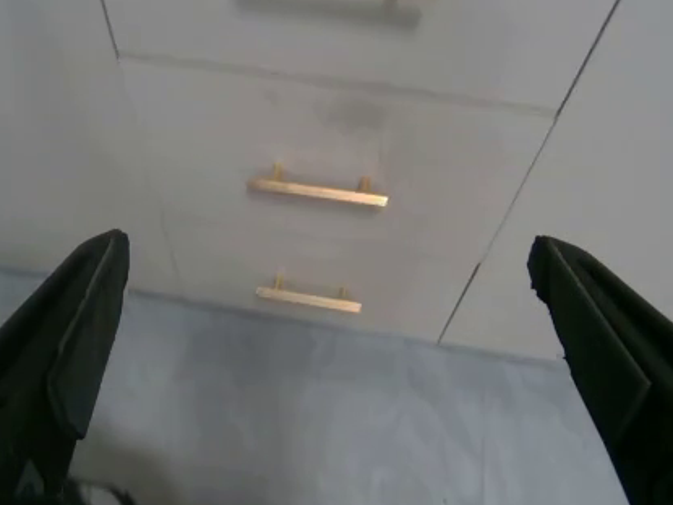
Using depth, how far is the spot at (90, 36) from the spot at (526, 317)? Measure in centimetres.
64.4cm

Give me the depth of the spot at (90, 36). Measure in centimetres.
47.0cm

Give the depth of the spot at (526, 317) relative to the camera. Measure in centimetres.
77.0cm

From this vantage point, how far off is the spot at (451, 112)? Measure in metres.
0.496m

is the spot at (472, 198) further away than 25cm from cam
yes

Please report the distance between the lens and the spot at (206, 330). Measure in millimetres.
882mm

